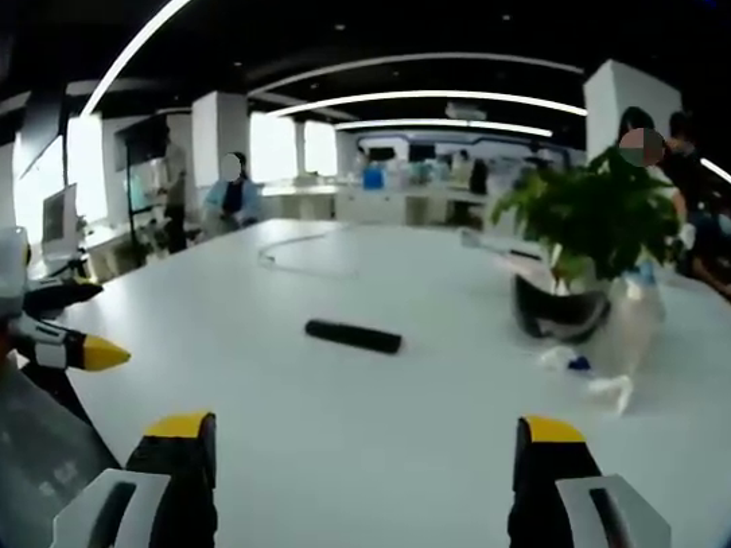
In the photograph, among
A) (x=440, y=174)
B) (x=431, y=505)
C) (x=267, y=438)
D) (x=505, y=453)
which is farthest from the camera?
(x=440, y=174)

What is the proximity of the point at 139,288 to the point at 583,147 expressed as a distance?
214.19 inches

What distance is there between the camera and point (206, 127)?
3.264 m

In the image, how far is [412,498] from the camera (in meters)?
0.183

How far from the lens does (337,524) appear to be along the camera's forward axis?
0.525 ft

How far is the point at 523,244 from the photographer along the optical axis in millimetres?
923

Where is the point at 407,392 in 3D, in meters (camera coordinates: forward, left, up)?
(0.311, -0.049, -0.138)

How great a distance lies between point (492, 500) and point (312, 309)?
1.367ft

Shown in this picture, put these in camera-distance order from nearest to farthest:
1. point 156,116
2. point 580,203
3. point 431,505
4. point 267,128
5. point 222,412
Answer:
1. point 431,505
2. point 222,412
3. point 580,203
4. point 156,116
5. point 267,128

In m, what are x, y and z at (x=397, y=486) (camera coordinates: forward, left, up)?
(0.196, -0.028, -0.184)

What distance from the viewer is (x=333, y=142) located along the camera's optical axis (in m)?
4.707

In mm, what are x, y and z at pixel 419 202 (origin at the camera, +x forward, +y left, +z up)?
(2984, -582, 773)

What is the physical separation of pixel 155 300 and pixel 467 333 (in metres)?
0.663

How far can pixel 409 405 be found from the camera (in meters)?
0.290

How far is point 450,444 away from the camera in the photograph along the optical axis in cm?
23.5

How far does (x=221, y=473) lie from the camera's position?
194mm

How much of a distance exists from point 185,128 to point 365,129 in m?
3.138

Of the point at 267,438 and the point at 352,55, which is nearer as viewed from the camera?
the point at 267,438

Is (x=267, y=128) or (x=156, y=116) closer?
(x=156, y=116)

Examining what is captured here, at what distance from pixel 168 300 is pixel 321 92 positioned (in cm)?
458.0

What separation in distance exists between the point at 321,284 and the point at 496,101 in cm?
475.9

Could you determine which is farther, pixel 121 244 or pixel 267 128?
pixel 267 128

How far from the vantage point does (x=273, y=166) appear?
4347 millimetres
